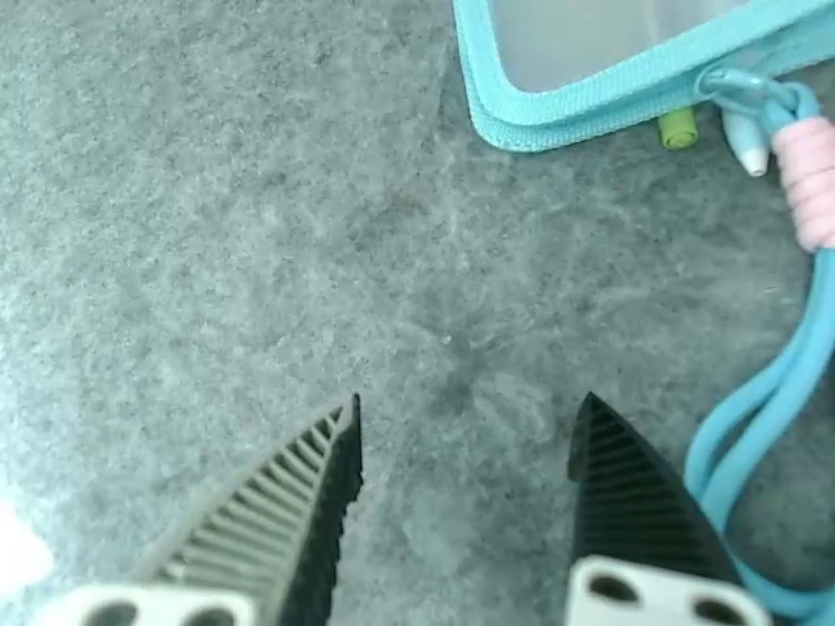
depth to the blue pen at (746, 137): 0.159 m
